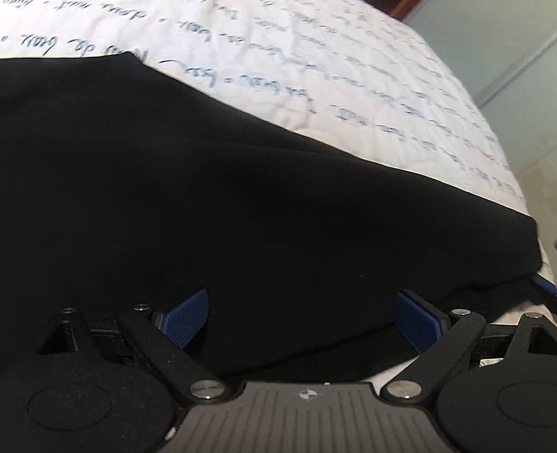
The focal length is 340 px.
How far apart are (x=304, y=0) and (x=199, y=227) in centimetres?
43.9

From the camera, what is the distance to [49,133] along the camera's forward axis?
0.522 feet

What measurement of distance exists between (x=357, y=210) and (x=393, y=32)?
51.9 centimetres

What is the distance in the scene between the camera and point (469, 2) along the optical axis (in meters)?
0.961

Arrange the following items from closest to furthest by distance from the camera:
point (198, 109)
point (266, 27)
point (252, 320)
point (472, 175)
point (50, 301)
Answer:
point (50, 301) → point (252, 320) → point (198, 109) → point (266, 27) → point (472, 175)

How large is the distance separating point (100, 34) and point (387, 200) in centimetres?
28.1

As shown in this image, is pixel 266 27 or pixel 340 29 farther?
pixel 340 29

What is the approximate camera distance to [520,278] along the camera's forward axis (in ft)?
1.118

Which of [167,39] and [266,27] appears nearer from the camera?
[167,39]

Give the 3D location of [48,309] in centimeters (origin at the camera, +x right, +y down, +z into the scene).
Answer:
(-10.3, 3.7, 12.1)

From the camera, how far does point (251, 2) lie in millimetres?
352

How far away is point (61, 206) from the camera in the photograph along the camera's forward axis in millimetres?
146

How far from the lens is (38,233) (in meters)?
0.134

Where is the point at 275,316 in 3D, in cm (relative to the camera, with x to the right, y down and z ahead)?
(-0.2, 4.8, 17.6)

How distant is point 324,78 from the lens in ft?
1.088

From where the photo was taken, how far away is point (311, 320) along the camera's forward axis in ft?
0.605

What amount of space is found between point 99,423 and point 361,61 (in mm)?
461

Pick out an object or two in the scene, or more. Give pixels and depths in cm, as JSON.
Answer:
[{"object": "white bed cover", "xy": [266, 24], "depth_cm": 33.7}]
